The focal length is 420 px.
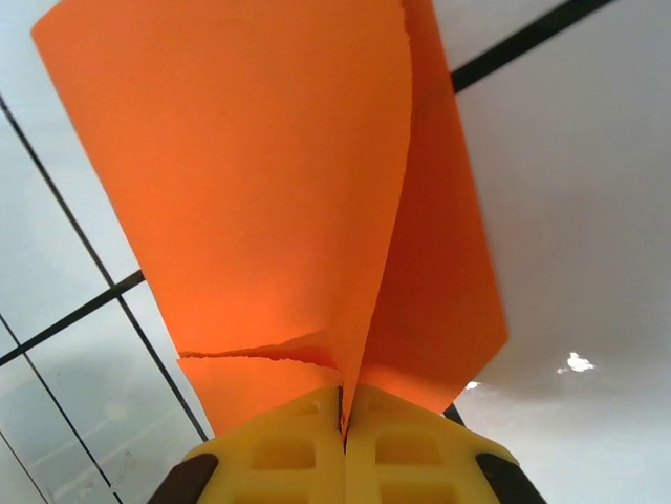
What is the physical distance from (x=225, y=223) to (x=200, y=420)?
0.085 meters

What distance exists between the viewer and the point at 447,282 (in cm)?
8.9

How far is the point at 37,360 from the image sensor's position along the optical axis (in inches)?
7.86

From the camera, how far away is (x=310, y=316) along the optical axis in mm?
109

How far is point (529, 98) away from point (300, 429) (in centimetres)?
7.0

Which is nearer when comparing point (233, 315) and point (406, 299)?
point (406, 299)

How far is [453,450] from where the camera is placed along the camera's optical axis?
0.207ft

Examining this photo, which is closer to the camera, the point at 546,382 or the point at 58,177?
the point at 546,382

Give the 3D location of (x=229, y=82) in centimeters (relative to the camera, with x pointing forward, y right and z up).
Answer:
(9.5, -2.4, 4.0)

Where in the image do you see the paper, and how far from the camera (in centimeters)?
(262, 179), 10.0 centimeters

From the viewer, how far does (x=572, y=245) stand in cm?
7.6

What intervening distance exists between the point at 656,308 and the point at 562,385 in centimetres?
2.4

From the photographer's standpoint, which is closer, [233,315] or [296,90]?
[296,90]

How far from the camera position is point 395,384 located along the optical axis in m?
0.103

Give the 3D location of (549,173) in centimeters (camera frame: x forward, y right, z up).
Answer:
(7.4, 3.9, 1.5)

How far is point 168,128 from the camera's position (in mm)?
108

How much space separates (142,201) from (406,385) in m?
0.092

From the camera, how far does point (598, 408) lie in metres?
0.085
